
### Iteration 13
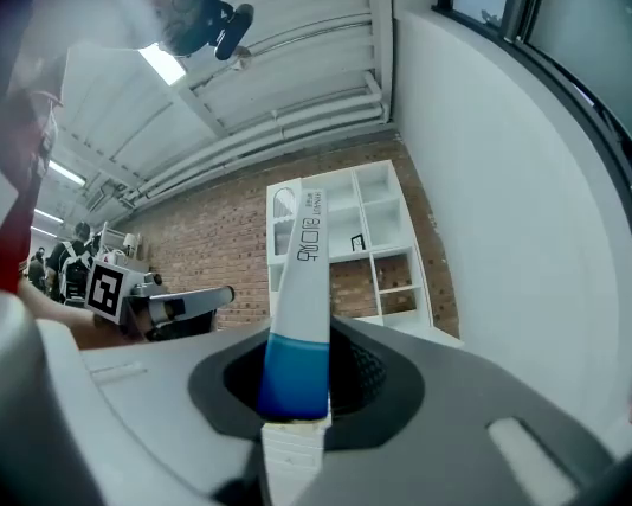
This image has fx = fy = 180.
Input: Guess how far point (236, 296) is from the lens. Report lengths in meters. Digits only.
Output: 1.61
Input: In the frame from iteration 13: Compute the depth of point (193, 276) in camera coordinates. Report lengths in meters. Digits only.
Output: 1.78
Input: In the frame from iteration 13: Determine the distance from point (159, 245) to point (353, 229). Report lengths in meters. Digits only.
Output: 2.61

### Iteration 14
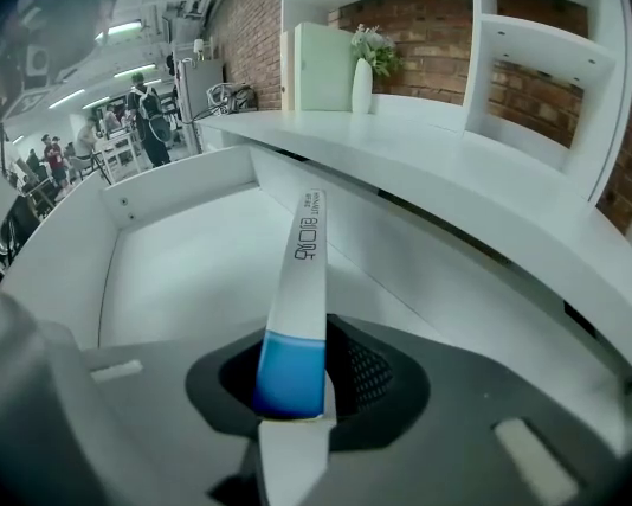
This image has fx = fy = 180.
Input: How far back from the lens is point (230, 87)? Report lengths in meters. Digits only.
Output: 1.01
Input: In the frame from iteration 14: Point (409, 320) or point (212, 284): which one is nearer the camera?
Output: point (409, 320)
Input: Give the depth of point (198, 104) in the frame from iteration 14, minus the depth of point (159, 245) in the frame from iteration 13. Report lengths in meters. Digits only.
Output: -0.49
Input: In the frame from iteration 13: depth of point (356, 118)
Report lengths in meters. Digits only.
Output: 1.35
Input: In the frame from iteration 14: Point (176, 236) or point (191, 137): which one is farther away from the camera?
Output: point (191, 137)
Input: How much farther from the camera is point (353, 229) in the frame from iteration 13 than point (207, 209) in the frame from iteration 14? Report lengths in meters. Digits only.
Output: 1.11
